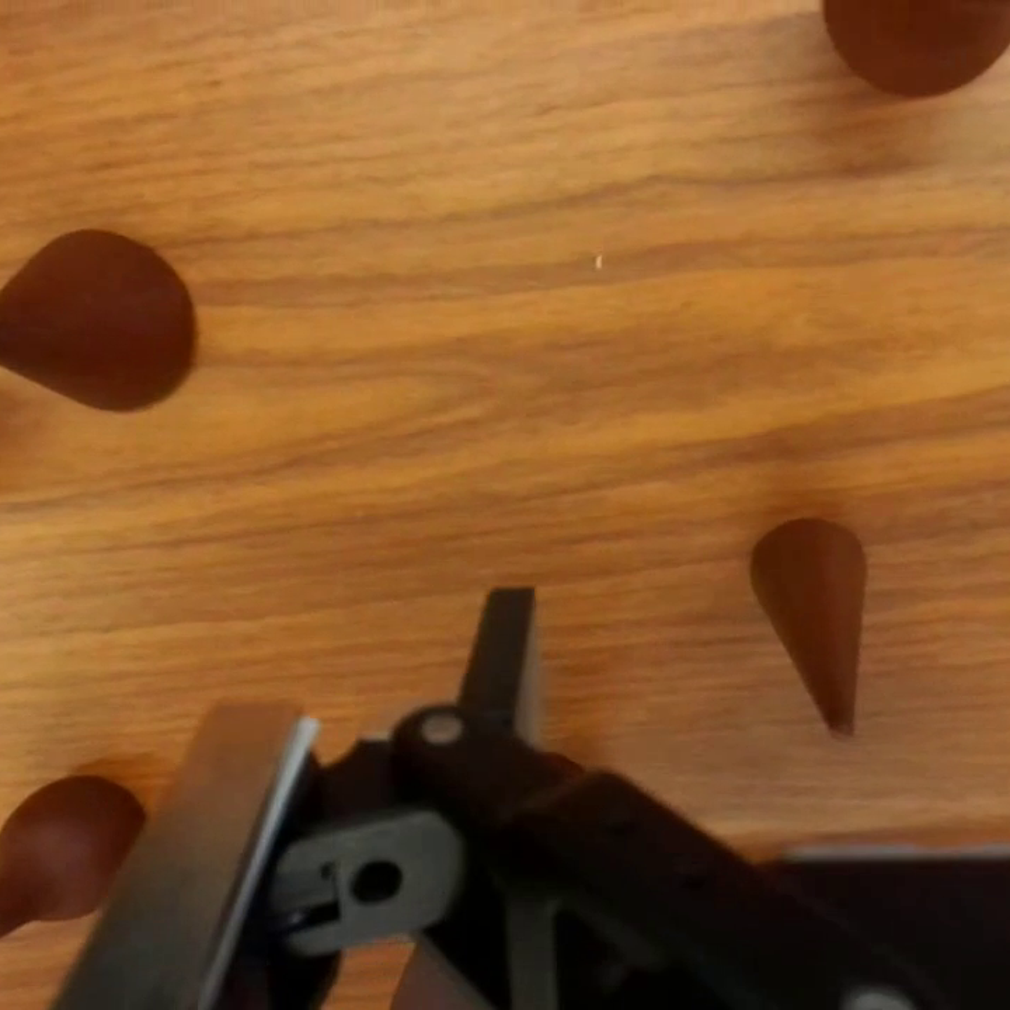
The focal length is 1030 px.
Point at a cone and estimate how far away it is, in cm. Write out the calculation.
Position in the image: (89, 324)
Edges: (56, 391), (128, 239)
Span in the image = √((128 - 56)² + (391 - 239)²) = 168 px
Physical span ≈ 3.6 cm
Depth = focal length × physical span / span in the image = 1030 × 3.6 / 168 = 22.1 cm
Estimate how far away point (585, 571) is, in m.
0.232
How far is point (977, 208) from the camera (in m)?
0.204
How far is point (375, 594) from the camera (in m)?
0.239
